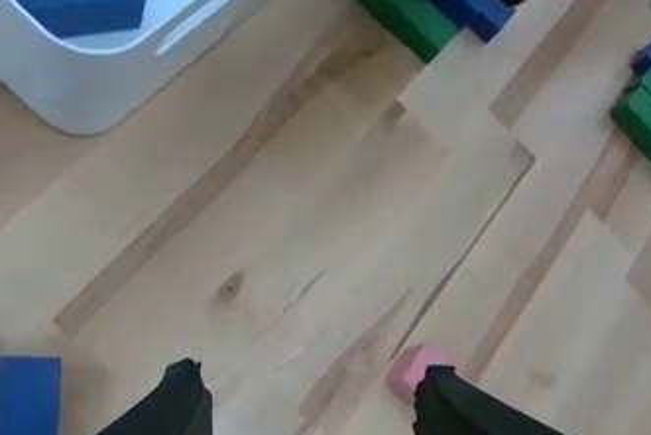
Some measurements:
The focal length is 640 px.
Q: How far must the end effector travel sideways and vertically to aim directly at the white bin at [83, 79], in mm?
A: left: 78 millimeters; up: 45 millimeters
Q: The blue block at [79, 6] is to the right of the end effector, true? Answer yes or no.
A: no
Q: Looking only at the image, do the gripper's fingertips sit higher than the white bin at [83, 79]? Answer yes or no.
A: no
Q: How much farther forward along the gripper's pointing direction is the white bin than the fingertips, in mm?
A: 159 millimeters
